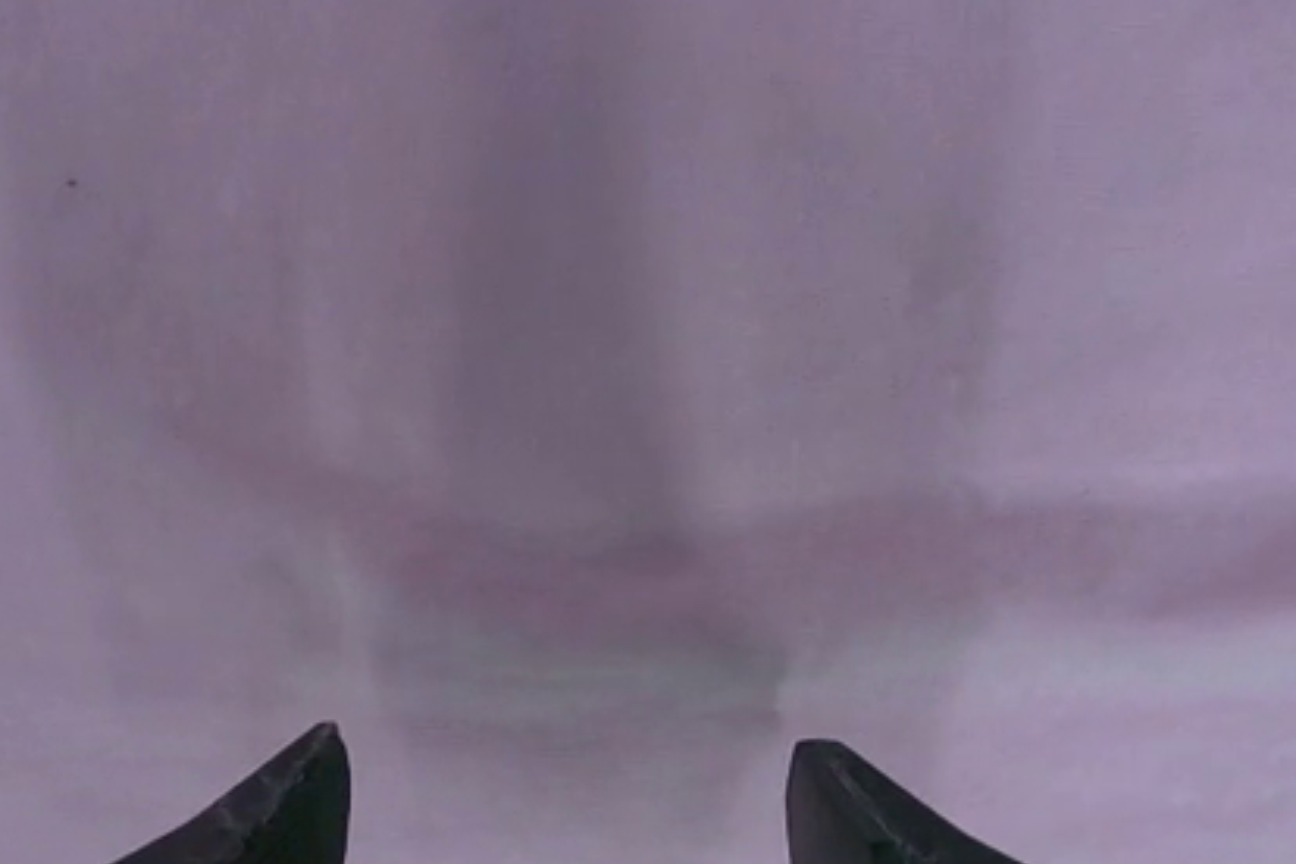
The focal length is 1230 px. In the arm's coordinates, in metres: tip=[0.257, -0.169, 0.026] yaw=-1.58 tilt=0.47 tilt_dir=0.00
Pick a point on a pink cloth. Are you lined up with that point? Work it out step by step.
Pink cloth: pixel (590, 330)
Spot straight below the gripper: (578, 709)
Gap right in the picture ≈ 0.002 m
Gap up in the picture ≈ 0.051 m
Picture right, in the arm's axes = (cos(yaw), sin(yaw)) = (cos(-1.58), sin(-1.58)) = (-0.009, -1.000)
Picture up, in the arm's axes = (-sin(yaw), cos(yaw)) = (1.000, -0.009)
Move = gap right × picture right + gap up × picture up = 0.002 × (-0.009, -1.000) + 0.051 × (1.000, -0.009) = (0.051, -0.002) m
Target = tip + move = (0.257, -0.169) + (0.051, -0.002) = (0.308, -0.171) m
Distance to move = √(0.051² + (-0.002)²) = 0.051 m
Lined up (within 0.02 m)? 0.051 ≥ 0.02, so no
